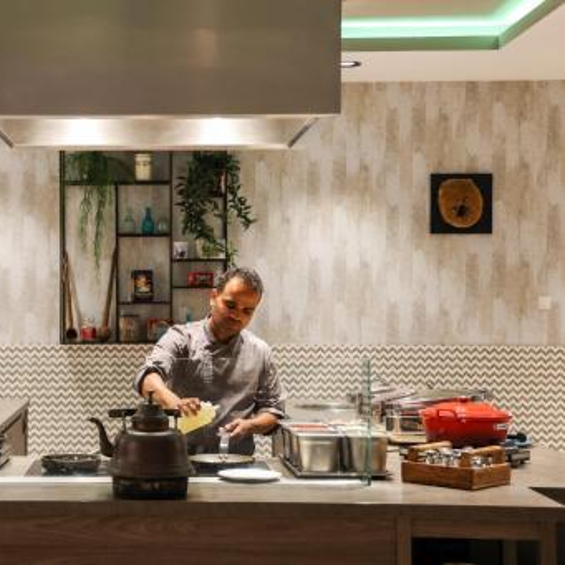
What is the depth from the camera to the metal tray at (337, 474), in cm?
315.2
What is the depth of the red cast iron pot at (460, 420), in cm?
355.5
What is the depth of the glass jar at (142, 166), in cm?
677.0
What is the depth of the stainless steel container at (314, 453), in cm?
316.4
